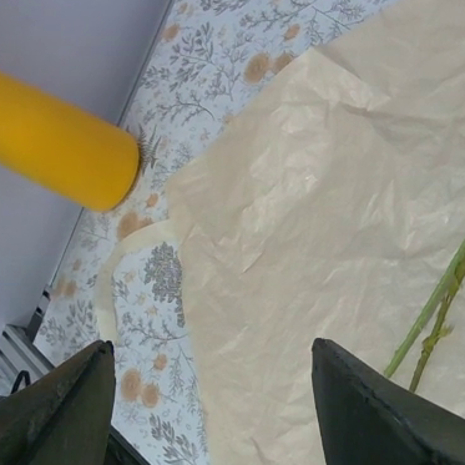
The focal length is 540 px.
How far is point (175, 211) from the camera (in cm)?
64.6
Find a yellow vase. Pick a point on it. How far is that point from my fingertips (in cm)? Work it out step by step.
Where the fingertips would meet: at (212, 348), depth ~ 14.9 cm
Yellow vase: at (50, 141), depth ~ 66.1 cm
Ahead = object depth - fingertip depth = 66.1 - 14.9 = 51.2 cm
Right of the fingertips ~ -20.3 cm
Down from the fingertips ~ -19.1 cm
Total distance = sqrt(ahead**2 + right**2 + down**2) = sqrt(51.2**2 + (-20.3)**2 + (-19.1)**2) = 58.3 cm
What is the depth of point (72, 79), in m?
0.810
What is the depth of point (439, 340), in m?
0.406
